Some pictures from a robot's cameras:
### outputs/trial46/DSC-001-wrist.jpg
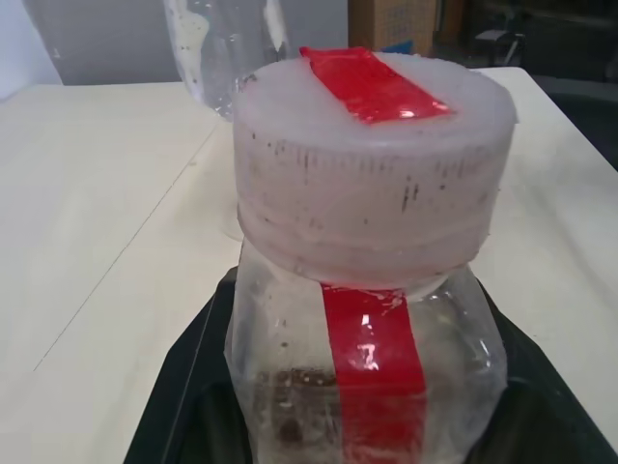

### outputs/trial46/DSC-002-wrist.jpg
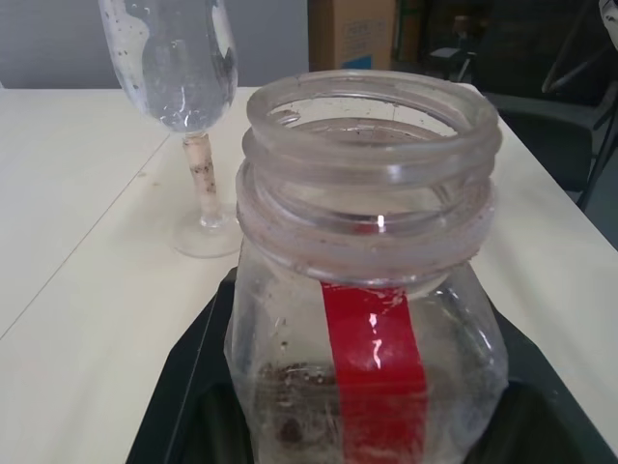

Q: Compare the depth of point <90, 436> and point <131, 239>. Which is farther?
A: point <131, 239>
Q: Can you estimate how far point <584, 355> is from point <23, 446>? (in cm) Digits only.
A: 29.0
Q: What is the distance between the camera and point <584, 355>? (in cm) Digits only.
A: 20.7
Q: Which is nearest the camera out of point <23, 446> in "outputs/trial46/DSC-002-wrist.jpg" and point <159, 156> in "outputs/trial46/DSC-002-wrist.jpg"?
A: point <23, 446> in "outputs/trial46/DSC-002-wrist.jpg"
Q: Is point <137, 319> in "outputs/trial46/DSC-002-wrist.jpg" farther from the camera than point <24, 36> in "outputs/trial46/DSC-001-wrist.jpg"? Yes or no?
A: No
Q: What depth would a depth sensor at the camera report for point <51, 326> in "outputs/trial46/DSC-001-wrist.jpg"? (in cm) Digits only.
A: 24.2
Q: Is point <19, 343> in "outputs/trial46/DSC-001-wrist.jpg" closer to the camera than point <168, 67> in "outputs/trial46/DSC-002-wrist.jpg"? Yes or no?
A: No
